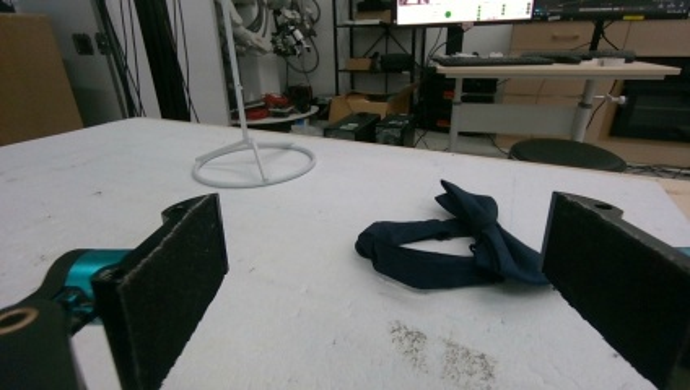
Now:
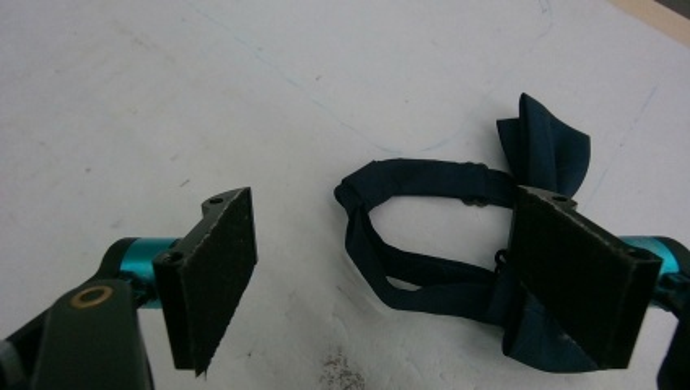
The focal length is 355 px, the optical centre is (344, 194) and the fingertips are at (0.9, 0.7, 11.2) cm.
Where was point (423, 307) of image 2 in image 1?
[444, 284]
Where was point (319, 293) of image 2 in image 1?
[369, 299]
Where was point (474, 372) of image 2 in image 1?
[496, 311]
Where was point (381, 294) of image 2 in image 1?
[413, 284]
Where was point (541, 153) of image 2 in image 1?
[470, 203]
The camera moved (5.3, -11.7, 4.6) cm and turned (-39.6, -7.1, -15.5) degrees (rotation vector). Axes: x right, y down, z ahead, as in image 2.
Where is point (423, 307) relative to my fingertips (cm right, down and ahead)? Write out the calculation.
Same point in image 1: (444, 284)
Lens distortion: small
Without the rotation = (444, 284) rotated by (39.6, 7.1, 15.5) degrees = (506, 61)
Shift in y = 61 − 307 = -246 px
Pixels from centre = 61 − 194 = -133 px
Depth = (focal length × move down − pixels from centre × move ahead) / shift = (355 × (-11.7) − (-133) × 4.6) / (-246) = (-4153.5 − (-611.8)) / (-246) = -3541.7 / (-246) = 14.4 cm
Right of the camera = (x − centre x) × depth / focal length = (423 − 344) × 14.4 / 355 = 3.2 cm
Down from the camera = (y − centre y) × depth / focal length = (307 − 194) × 14.4 / 355 = 4.6 cm
From the fingertips = (right, down, depth) − fingertips = (3.2, 4.6, 14.4) − (0.9, 0.7, 11.2) = (2.3, 3.9, 3.2) cm
Between the fingers? no
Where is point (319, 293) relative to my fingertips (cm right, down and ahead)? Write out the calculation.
Same point in image 1: (369, 299)
Lens distortion: small
Without the rotation = (369, 299) rotated by (39.6, 7.1, 15.5) degrees = (422, 55)
Shift in y = 55 − 293 = -238 px
Pixels from centre = 55 − 194 = -139 px
Depth = (focal length × move down − pixels from centre × move ahead) / shift = (355 × (-11.7) − (-139) × 4.6) / (-238) = (-4153.5 − (-639.4)) / (-238) = -3514.1 / (-238) = 14.8 cm
Right of the camera = (x − centre x) × depth / focal length = (319 − 344) × 14.8 / 355 = -1.0 cm
Down from the camera = (y − centre y) × depth / focal length = (293 − 194) × 14.8 / 355 = 4.1 cm
From the fingertips = (right, down, depth) − fingertips = (-1.0, 4.1, 14.8) − (0.9, 0.7, 11.2) = (-1.9, 3.4, 3.6) cm
Between the fingers? no
